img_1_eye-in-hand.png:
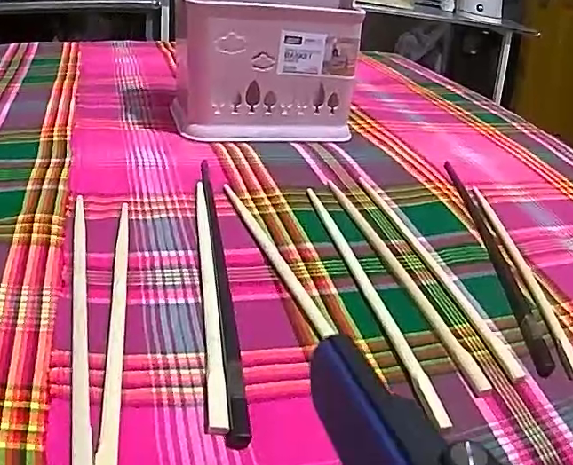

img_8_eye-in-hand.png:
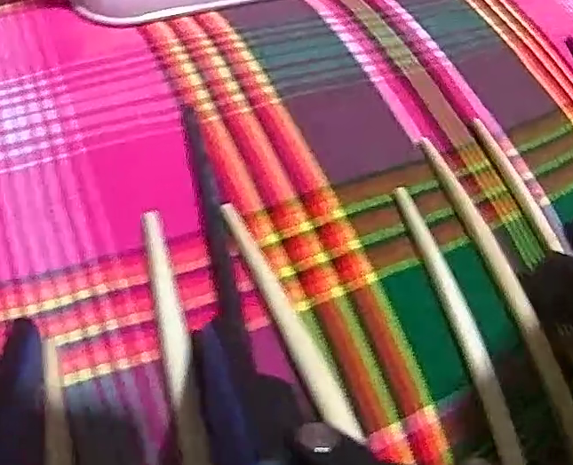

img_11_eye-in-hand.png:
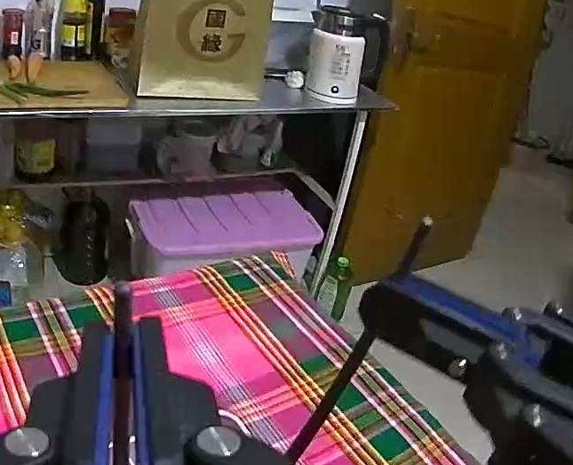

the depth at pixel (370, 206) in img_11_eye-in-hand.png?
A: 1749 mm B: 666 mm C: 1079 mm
A
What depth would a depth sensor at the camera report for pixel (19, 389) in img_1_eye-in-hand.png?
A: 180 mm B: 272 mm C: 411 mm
A
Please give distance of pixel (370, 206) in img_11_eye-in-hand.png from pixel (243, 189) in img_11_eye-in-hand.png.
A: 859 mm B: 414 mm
B
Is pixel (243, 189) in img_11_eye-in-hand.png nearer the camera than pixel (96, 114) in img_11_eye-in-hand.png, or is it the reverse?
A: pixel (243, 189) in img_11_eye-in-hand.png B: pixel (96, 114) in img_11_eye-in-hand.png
B
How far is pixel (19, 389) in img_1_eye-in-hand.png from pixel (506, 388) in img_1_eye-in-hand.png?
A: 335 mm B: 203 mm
B
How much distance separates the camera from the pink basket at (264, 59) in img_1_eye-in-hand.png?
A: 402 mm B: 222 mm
A
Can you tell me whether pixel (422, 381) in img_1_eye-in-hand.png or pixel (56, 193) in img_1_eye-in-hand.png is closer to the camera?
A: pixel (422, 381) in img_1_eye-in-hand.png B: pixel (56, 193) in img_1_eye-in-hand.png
A
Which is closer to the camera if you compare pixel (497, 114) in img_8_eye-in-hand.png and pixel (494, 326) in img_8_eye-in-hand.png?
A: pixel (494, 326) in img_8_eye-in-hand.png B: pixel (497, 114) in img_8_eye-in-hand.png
A
